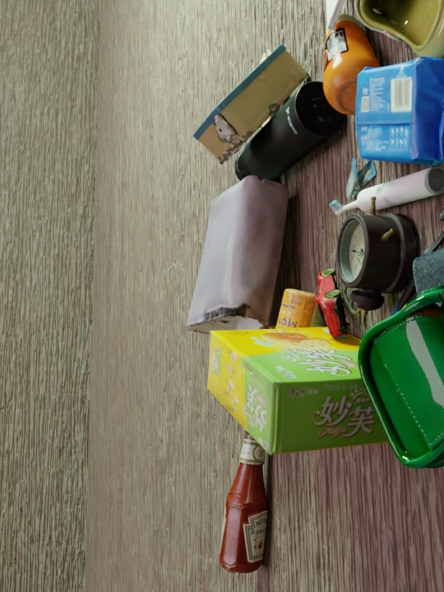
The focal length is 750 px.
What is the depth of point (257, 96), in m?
0.966
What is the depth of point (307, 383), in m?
0.729
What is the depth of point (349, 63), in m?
0.814
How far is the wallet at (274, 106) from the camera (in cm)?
112.7
